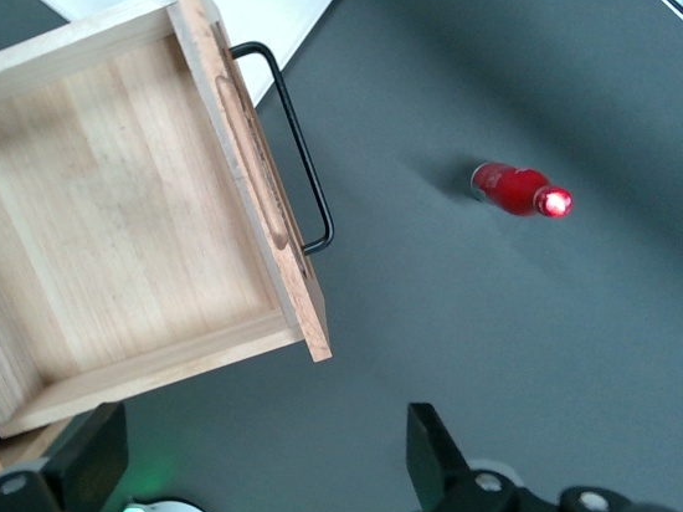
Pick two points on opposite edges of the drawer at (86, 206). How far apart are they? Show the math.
True size ≈ 29.4 cm
Endpoints: (25, 42), (154, 387)
Size in pixels = √((154 - 25)² + (387 - 42)²) = 368 px
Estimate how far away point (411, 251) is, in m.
0.65
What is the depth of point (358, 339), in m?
0.69
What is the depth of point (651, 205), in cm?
62.2
